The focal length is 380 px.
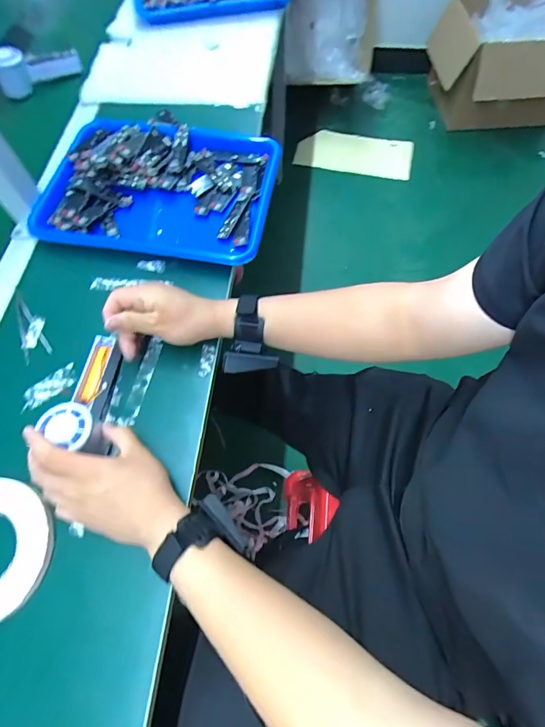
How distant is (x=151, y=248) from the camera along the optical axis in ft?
1.688

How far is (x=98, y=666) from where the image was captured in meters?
0.364

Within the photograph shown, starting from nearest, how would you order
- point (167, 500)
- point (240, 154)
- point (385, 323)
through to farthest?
point (167, 500), point (385, 323), point (240, 154)

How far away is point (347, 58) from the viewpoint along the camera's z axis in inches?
59.82

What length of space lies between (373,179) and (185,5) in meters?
1.026

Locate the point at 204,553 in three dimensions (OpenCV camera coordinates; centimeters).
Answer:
(-6.0, 16.7, 33.5)

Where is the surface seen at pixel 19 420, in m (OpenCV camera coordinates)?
(-0.295, 0.067, 0.445)

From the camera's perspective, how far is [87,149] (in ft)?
1.922

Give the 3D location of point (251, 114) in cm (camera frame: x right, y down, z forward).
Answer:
(-3.8, -45.2, 69.1)

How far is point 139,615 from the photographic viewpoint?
38.7 centimetres

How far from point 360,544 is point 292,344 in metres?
0.240

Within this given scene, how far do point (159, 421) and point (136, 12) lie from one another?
34.06 inches

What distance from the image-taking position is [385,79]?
1.851m

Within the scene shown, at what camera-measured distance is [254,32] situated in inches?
30.09

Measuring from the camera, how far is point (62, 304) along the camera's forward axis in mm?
514

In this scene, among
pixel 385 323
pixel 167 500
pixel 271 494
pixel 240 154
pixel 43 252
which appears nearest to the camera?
pixel 167 500

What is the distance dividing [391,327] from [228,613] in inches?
12.05

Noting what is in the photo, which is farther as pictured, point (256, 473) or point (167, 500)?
point (256, 473)

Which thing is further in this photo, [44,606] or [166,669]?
[166,669]

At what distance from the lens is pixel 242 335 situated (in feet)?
1.484

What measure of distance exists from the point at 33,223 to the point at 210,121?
1.230ft

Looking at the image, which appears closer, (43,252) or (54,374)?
(54,374)

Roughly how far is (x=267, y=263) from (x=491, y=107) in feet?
3.446
